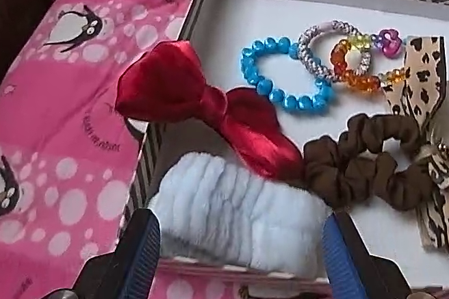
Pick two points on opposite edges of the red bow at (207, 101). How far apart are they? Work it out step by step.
Real size ≈ 9.3 cm
Edges: (128, 67), (284, 135)
Size in pixels = √((284 - 128)² + (135 - 67)²) = 170 px
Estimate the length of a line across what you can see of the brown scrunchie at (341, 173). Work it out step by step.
Real size ≈ 4.4 cm
Edges: (368, 116), (368, 198)
Size in pixels = 198 - 116 = 82 px
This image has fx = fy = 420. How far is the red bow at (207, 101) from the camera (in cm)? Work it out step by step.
Depth = focal length · real size / size in pixels = 420 · 9.3 / 170 = 23.0 cm
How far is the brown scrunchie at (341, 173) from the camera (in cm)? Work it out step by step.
Depth = focal length · real size / size in pixels = 420 · 4.4 / 82 = 22.5 cm
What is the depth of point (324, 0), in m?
0.320
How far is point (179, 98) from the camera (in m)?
0.219
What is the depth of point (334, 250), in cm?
10.9
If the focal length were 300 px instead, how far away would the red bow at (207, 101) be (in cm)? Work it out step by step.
Depth = focal length · real size / size in pixels = 300 · 9.3 / 170 = 16.4 cm
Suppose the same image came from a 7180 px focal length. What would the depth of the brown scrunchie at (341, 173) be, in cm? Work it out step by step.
Depth = focal length · real size / size in pixels = 7180 · 4.4 / 82 = 385.3 cm
